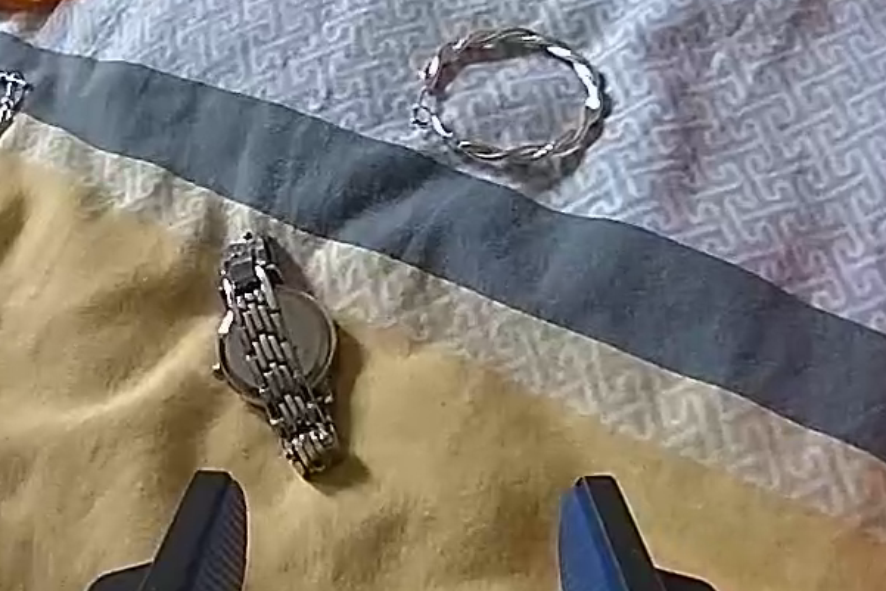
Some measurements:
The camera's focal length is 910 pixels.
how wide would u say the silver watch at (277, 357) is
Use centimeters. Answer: 2.3 cm, roughly.
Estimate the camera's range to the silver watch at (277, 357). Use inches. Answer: Roughly 6.7 in.
